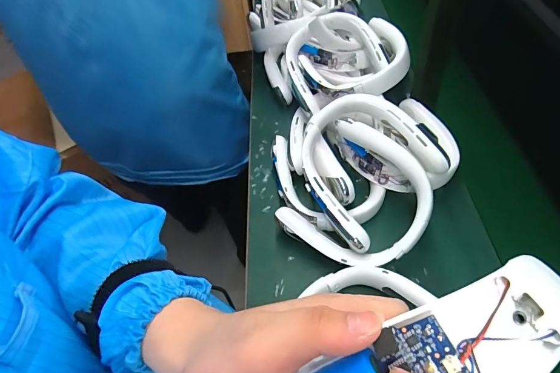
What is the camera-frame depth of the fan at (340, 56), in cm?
71.3
